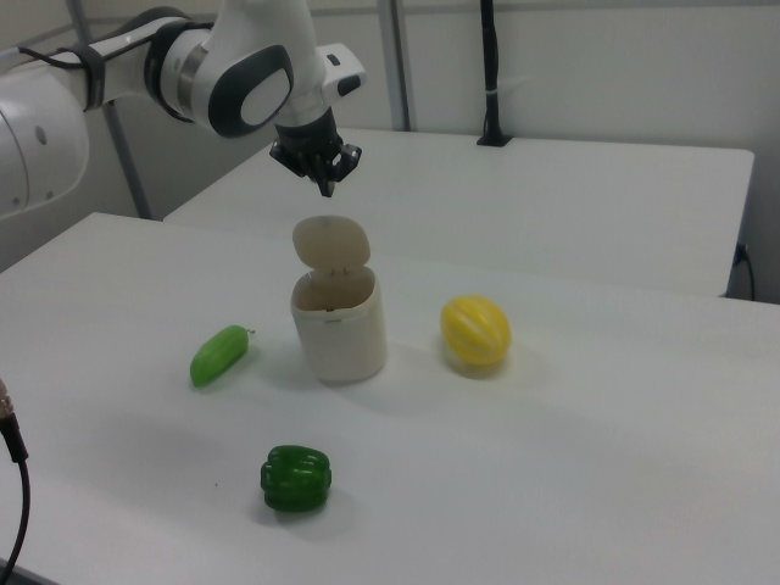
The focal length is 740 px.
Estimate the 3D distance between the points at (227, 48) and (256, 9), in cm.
4.9
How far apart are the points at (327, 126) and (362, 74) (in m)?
0.077
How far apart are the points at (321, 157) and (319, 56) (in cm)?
14.9
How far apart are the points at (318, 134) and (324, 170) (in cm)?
8.1
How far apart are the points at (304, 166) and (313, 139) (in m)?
0.084
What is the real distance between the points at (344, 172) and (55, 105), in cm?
44.3
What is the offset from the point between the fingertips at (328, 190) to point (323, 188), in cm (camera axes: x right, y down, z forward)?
-0.5, -0.1, -2.0
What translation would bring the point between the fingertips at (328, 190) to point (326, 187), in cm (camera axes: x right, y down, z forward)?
-0.1, -0.1, -2.7
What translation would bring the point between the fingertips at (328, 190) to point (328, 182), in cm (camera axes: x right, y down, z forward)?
0.3, -0.8, -3.2
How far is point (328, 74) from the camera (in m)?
0.873
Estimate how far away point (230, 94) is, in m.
0.751
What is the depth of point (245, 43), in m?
0.753
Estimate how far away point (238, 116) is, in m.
0.768
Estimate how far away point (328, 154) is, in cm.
97.4
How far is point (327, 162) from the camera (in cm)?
99.2
